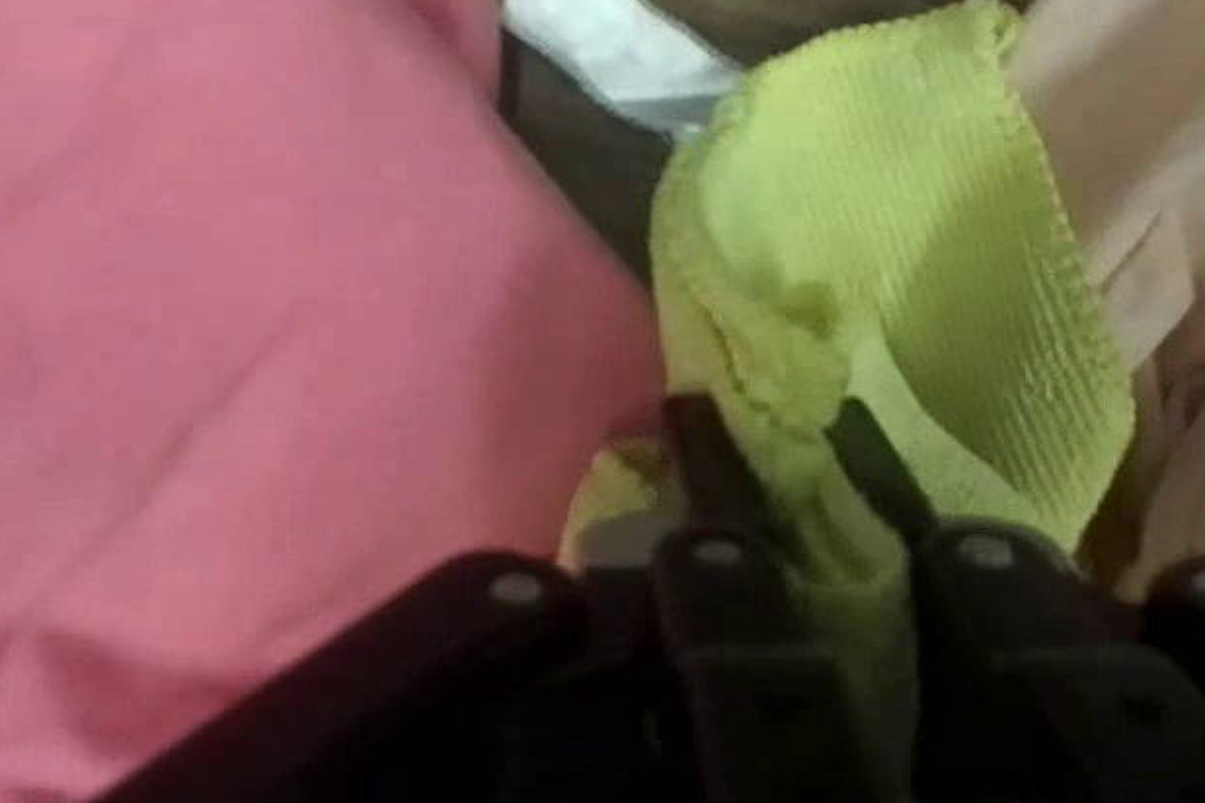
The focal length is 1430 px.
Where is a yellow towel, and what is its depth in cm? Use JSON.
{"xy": [864, 252], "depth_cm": 16.9}
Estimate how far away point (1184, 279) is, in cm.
21.5
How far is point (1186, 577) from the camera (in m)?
0.12
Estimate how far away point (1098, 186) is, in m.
0.21
